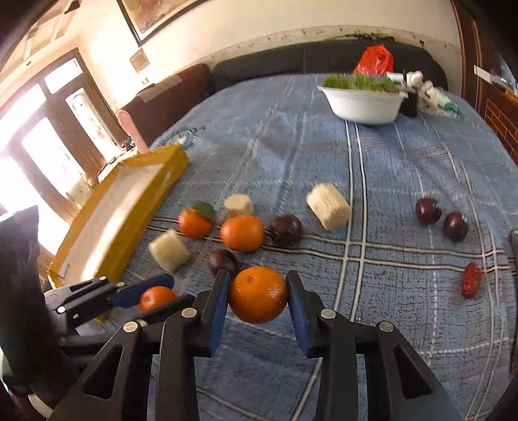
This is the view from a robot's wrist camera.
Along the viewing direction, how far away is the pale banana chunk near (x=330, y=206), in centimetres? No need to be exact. Approximately 16 centimetres
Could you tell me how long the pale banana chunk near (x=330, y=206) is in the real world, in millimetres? Approximately 43 millimetres
